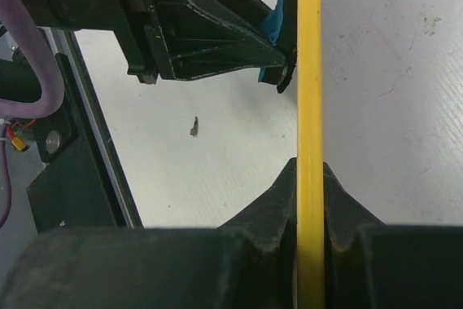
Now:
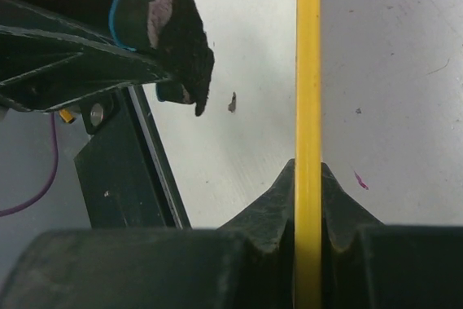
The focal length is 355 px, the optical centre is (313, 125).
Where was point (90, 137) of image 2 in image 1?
[45, 165]
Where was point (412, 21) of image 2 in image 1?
[362, 49]
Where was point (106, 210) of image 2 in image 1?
hidden
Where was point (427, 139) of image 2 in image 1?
[378, 157]
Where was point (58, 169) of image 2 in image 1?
[8, 200]
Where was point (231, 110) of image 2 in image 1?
[193, 134]
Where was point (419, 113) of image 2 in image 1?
[370, 133]
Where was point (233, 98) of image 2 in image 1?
[195, 122]
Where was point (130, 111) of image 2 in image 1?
[89, 137]
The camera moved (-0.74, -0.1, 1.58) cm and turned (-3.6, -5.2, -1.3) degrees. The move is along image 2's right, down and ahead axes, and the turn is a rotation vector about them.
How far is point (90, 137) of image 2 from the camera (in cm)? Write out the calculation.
In image 1: (45, 165)
Lens distortion: small
Corrected for the turn = (45, 165) rotated by (3.6, 5.2, 1.3) degrees = (93, 135)
Disparity in x = 93 − 90 = 3 px, too small to triangulate
Depth by eye ≈ 48.1 cm
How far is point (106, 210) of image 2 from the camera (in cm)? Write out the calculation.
In image 1: hidden, so can't triangulate
Depth by eye ≈ 44.7 cm
